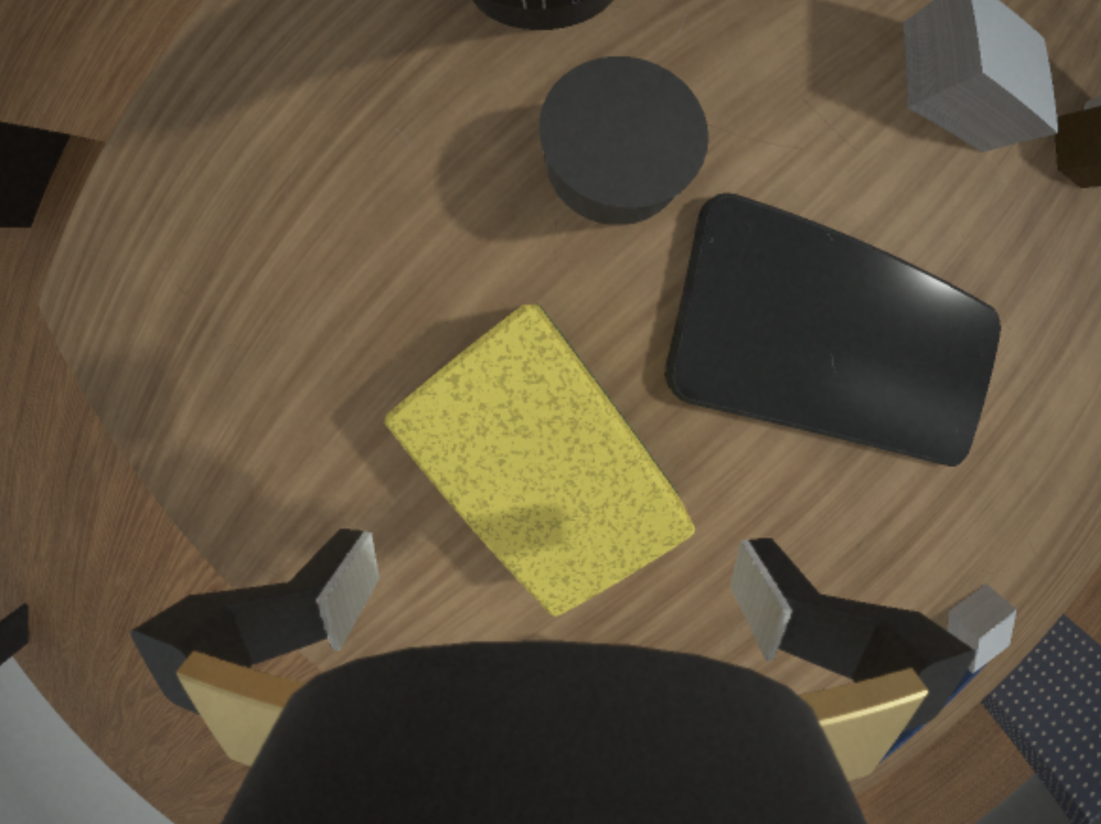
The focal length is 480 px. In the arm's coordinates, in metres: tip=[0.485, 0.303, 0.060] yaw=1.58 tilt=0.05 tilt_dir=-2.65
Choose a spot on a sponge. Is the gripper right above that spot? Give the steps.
Sponge: pixel (541, 463)
Going straight down, the gripper lands at: (560, 491)
Gap right in the image ~ -0.006 m
Gap up in the image ~ 0.008 m
Image right, in the arm's axes = (cos(yaw), sin(yaw)) = (cos(1.58), sin(1.58)) = (-0.009, 1.000)
Image up, in the arm's axes = (-sin(yaw), cos(yaw)) = (-1.000, -0.009)
Move = gap right * image right + gap up * image up = -0.006 * (-0.009, 1.000) + 0.008 * (-1.000, -0.009) = (-0.008, -0.006) m
Goal = tip + move = (0.485, 0.303) + (-0.008, -0.006) = (0.477, 0.297) m
Distance to move = sqrt((-0.008)**2 + (-0.006)**2) = 0.010 m
Lined up (within 0.02 m)? 0.010 < 0.02, so yes
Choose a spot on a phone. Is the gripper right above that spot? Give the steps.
Phone: pixel (829, 335)
Going straight down, the gripper lands at: (560, 491)
Gap right in the image ~ 0.092 m
Gap up in the image ~ 0.048 m
Image right, in the arm's axes = (cos(yaw), sin(yaw)) = (cos(1.58), sin(1.58)) = (-0.009, 1.000)
Image up, in the arm's axes = (-sin(yaw), cos(yaw)) = (-1.000, -0.009)
Move = gap right * image right + gap up * image up = 0.092 * (-0.009, 1.000) + 0.048 * (-1.000, -0.009) = (-0.049, 0.092) m
Goal = tip + move = (0.485, 0.303) + (-0.049, 0.092) = (0.436, 0.395) m
Distance to move = sqrt((-0.049)**2 + 0.092**2) = 0.104 m
Lined up (within 0.02 m)? 0.104 >= 0.02, so no
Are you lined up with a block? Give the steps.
Block: pixel (955, 83)
Going straight down, the gripper lands at: (560, 491)
Gap right in the image ~ 0.140 m
Gap up in the image ~ 0.149 m
Image right, in the arm's axes = (cos(yaw), sin(yaw)) = (cos(1.58), sin(1.58)) = (-0.009, 1.000)
Image up, in the arm's axes = (-sin(yaw), cos(yaw)) = (-1.000, -0.009)
Move = gap right * image right + gap up * image up = 0.140 * (-0.009, 1.000) + 0.149 * (-1.000, -0.009) = (-0.150, 0.139) m
Goal = tip + move = (0.485, 0.303) + (-0.150, 0.139) = (0.335, 0.442) m
Distance to move = sqrt((-0.150)**2 + 0.139**2) = 0.205 m
Lined up (within 0.02 m)? 0.205 >= 0.02, so no
